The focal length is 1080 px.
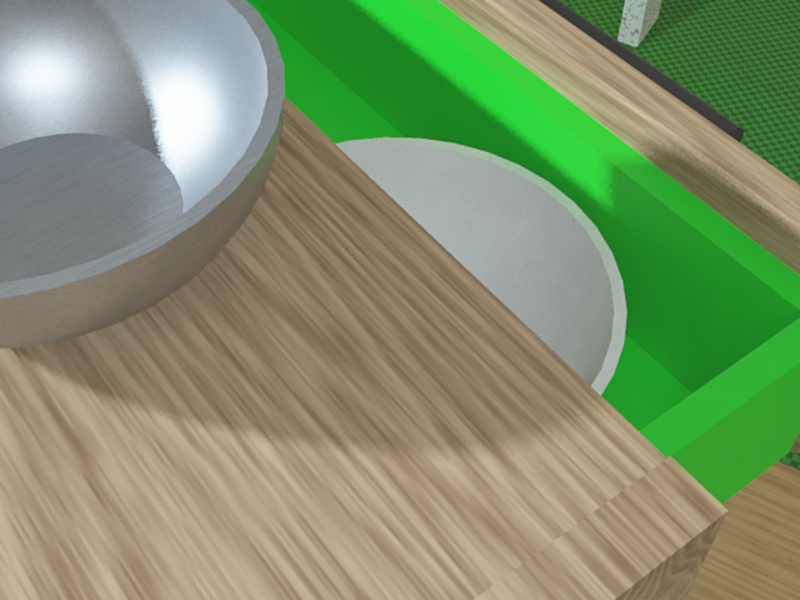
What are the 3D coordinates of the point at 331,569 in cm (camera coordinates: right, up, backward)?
(-1.1, -4.2, -16.9)

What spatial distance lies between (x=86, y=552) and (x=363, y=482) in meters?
0.045

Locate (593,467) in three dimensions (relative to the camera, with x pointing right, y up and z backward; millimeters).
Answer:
(32, -28, -181)

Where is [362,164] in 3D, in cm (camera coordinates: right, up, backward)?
(-1.0, 3.7, -30.0)

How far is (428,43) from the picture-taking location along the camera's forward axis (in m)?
0.312

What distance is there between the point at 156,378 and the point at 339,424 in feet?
0.112

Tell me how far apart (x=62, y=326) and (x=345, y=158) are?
0.080 meters

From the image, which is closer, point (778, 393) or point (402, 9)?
point (778, 393)

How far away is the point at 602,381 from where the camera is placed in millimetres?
247

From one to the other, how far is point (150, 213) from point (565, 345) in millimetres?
114

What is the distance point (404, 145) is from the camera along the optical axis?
0.977 ft

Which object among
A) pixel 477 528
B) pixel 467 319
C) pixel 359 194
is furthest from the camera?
pixel 359 194

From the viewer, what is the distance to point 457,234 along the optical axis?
30.3cm

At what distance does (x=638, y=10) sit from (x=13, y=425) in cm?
190.7

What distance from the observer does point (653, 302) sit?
0.281m

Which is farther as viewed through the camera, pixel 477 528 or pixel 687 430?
pixel 687 430

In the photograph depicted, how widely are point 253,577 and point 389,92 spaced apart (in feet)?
0.684

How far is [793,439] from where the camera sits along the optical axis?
27.1 cm

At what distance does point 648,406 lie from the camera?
283mm

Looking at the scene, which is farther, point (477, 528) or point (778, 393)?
point (778, 393)

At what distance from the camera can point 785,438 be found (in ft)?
0.869

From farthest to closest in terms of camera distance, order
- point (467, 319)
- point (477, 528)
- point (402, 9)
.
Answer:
point (402, 9), point (467, 319), point (477, 528)

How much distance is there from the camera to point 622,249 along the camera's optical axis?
28.1cm
